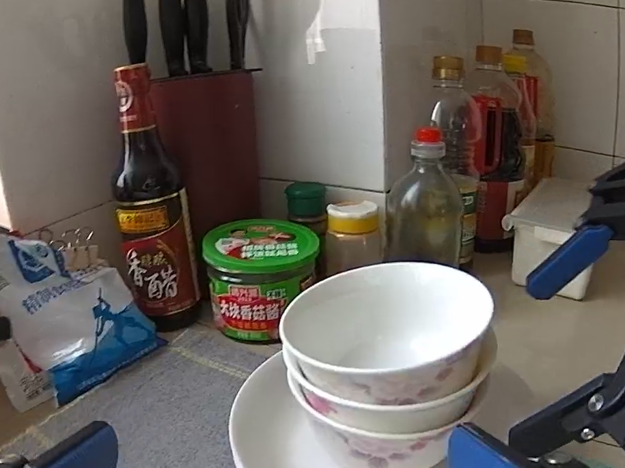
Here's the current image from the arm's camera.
(1) In the picture, would the green-lidded jar located at (260,265) be moved right or left to get to the dark vinegar bottle located at (150,194)?
Solution: left
(2) With respect to the camera, is the bowl located at (382,332) moved farther or closer when it's brought to the knife block located at (203,114)?
Solution: farther
(3) With the bowl located at (382,332) as the goal, is the required motion of the dark vinegar bottle located at (150,194) to the left or to the right in the image?
Solution: right
